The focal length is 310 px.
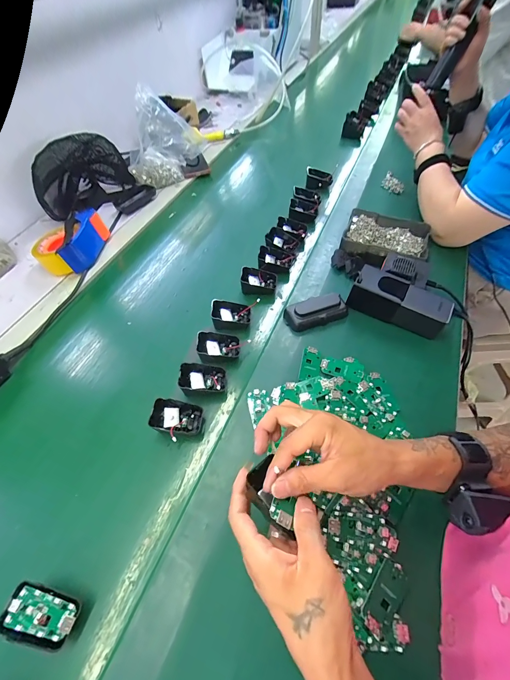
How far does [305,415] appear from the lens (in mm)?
310

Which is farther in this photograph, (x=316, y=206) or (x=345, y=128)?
(x=345, y=128)

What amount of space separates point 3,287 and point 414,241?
0.856 metres

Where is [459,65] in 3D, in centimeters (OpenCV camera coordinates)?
(42.9, -57.6, 64.5)

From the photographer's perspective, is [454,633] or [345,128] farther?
[345,128]

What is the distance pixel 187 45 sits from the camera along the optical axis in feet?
3.550

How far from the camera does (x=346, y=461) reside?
270 mm

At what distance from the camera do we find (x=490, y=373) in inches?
46.63

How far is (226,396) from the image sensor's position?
0.478 m

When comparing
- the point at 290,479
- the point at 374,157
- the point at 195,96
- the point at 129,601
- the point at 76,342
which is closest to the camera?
the point at 290,479

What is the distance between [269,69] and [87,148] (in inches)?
29.65

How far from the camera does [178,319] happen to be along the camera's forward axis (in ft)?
1.850

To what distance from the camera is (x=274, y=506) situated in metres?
0.277

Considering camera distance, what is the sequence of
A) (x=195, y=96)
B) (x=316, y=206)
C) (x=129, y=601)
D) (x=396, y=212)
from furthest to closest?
(x=195, y=96), (x=396, y=212), (x=316, y=206), (x=129, y=601)

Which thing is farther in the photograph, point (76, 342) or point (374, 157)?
point (374, 157)

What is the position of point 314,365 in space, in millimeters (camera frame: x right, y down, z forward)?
(94, 40, 485)

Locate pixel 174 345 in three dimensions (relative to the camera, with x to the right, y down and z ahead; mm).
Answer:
(-142, 10, 542)

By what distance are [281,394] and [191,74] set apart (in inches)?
52.08

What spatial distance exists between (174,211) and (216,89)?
0.854 m

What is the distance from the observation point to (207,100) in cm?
122.3

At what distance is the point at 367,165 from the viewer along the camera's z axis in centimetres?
86.0

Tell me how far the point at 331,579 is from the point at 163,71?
1537 mm

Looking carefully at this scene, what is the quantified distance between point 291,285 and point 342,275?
0.102 m
